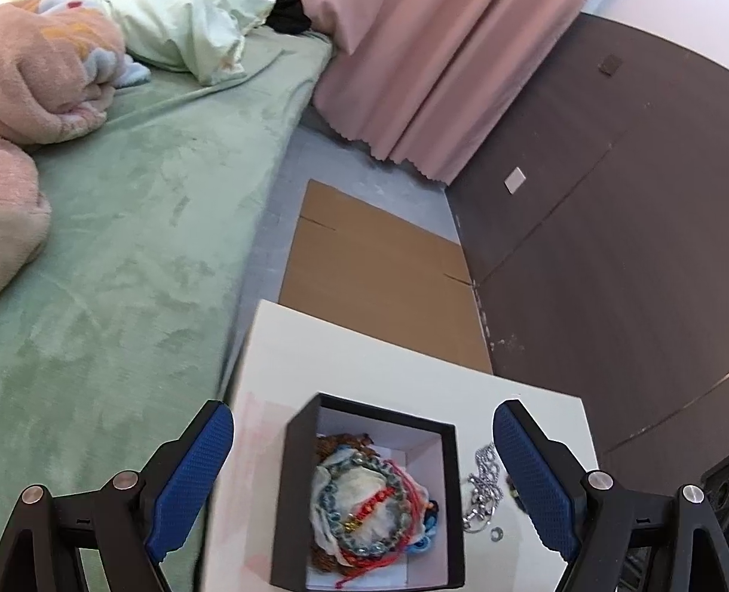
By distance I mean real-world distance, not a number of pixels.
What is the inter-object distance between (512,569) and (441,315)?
3.078ft

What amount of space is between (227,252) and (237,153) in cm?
18.1

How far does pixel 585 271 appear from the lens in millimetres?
884

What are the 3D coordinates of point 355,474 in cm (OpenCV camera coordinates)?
(-0.5, 11.3, 21.3)

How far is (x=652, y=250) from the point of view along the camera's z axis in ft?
2.274

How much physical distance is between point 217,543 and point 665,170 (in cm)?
112.2

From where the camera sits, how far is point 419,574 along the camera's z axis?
19.8 centimetres

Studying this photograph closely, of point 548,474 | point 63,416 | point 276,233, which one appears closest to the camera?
point 548,474

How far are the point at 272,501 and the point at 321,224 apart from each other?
3.376 ft

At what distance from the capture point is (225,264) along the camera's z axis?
1.033 feet

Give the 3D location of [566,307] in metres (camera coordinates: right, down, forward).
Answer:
(0.562, 0.030, 0.917)

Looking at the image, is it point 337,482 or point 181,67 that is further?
point 181,67

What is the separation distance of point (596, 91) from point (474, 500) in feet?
4.401

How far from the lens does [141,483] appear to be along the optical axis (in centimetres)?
6.5

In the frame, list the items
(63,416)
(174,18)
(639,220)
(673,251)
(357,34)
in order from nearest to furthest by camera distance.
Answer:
(63,416) < (174,18) < (673,251) < (639,220) < (357,34)

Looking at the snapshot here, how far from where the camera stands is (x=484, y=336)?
1.198m

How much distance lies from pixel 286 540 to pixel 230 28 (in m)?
0.666

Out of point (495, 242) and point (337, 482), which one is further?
point (495, 242)

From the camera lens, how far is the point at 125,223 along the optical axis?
0.906 feet

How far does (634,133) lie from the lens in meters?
0.789

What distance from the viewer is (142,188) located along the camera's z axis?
31.1 cm

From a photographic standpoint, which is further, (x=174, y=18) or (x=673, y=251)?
(x=673, y=251)

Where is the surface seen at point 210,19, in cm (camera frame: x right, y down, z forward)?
(-24.5, -44.7, 42.8)
